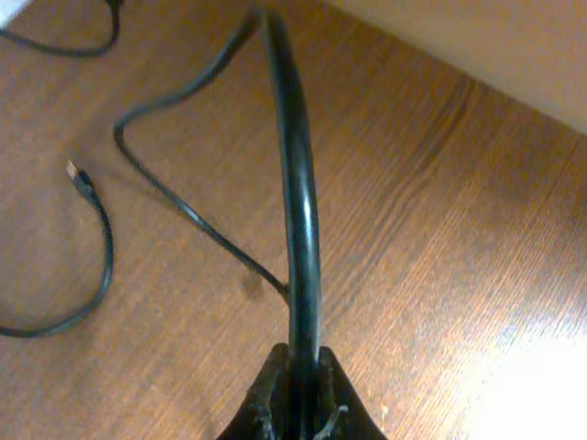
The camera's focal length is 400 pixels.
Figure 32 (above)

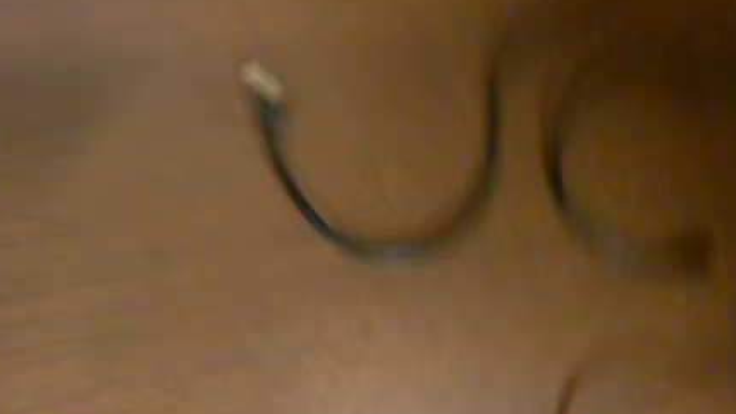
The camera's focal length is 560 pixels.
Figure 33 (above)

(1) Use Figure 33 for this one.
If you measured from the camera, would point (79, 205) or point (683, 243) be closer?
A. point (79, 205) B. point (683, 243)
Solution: A. point (79, 205)
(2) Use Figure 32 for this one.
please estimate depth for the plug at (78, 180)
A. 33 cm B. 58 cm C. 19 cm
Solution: A. 33 cm
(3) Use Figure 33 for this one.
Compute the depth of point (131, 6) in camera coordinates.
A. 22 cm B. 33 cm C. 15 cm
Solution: B. 33 cm
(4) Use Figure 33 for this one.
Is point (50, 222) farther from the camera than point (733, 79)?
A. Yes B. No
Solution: B. No
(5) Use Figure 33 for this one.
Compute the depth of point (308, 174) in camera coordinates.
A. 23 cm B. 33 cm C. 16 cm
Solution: B. 33 cm
